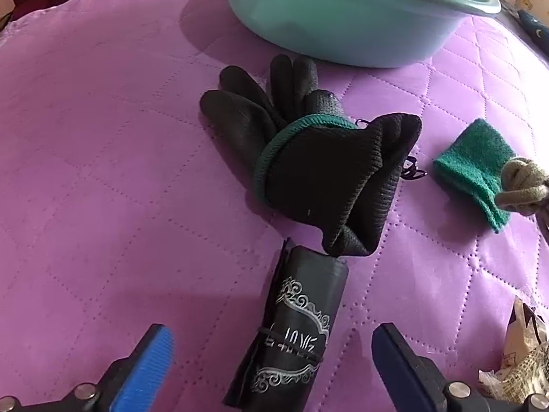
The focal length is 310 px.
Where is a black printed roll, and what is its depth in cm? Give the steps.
Position in the image: (295, 345)
Edges: (258, 329), (324, 355)
Size in pixels = sqrt((324 - 258)**2 + (355 - 329)**2) = 71 px
True size ~ 2.7 cm
Distance from the camera = focal length * true size / size in pixels = 310 * 2.7 / 71 = 11.8 cm
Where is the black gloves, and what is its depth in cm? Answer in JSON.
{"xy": [315, 155], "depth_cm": 11.6}
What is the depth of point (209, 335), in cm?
13.2
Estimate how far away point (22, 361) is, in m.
0.117
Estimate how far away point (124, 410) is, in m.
0.066
